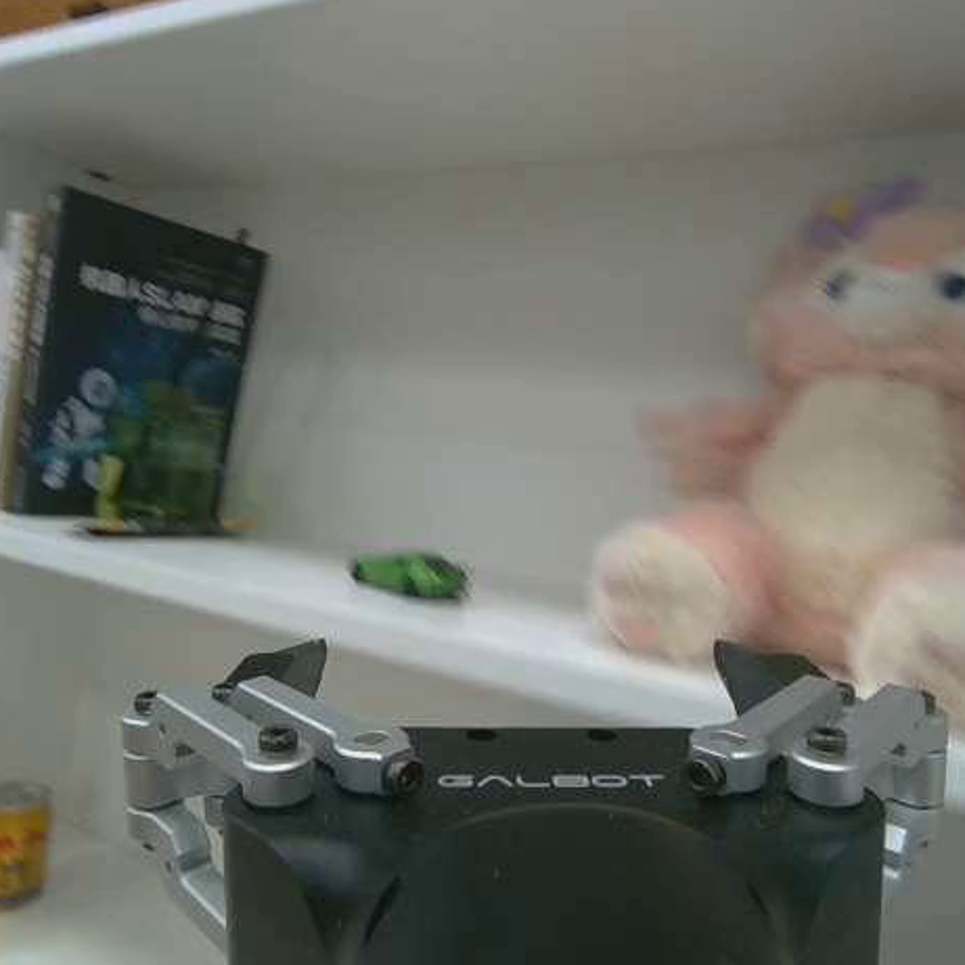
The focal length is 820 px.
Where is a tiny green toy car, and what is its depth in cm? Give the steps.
Location: (419, 576)
Edges: (352, 576), (467, 576)
Size in pixels = 467 - 352 = 115 px
Actual size ≈ 7.1 cm
Distance = focal length · actual size / size in pixels = 820 · 7.1 / 115 = 50.6 cm
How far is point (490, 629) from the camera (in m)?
0.413
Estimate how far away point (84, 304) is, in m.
0.650
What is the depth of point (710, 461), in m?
0.459
